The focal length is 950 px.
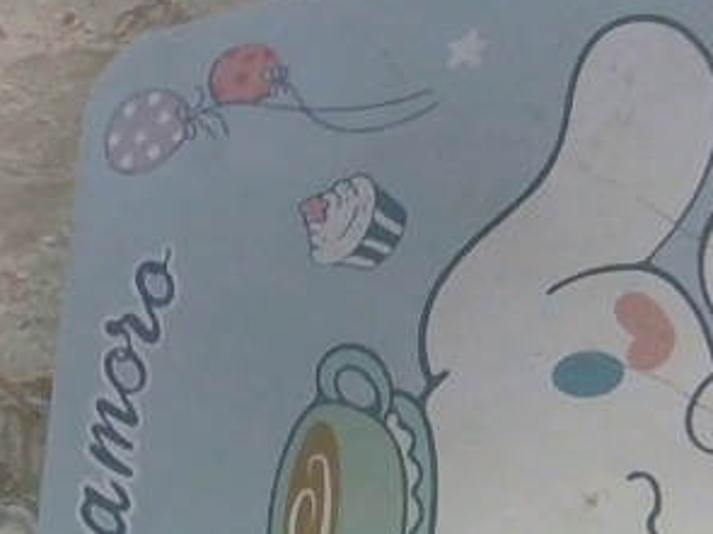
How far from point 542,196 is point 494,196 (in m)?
0.010

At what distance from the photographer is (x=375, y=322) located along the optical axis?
8.09 inches

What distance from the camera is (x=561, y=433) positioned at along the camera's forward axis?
0.598 feet

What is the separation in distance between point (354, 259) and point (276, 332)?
24 mm

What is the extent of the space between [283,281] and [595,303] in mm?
70

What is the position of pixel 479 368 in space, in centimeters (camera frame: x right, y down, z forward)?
(2.4, 2.0, 19.3)

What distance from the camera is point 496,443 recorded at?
187mm

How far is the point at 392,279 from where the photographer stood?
20.7 cm

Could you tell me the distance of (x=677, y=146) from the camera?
0.628 feet

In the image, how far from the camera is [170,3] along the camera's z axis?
27.4cm

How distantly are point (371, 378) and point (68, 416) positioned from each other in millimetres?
84

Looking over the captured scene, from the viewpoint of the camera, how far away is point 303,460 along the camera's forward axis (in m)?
0.201

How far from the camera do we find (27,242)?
0.268m

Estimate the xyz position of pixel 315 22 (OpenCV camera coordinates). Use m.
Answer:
(-0.011, -0.062, 0.242)

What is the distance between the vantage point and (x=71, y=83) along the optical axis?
28.2 cm

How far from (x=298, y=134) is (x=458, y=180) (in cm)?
4.4

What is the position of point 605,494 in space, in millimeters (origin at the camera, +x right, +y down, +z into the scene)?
(45, 41, 175)
